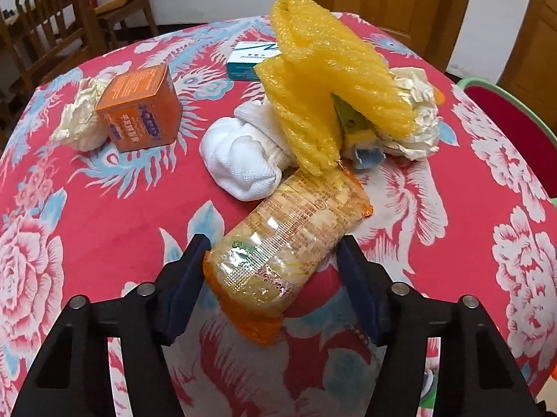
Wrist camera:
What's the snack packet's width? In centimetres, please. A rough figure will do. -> Around 4 centimetres, I'd say.
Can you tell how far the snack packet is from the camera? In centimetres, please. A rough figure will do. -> The snack packet sits about 11 centimetres away.
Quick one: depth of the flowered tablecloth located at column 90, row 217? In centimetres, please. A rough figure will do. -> Approximately 13 centimetres.
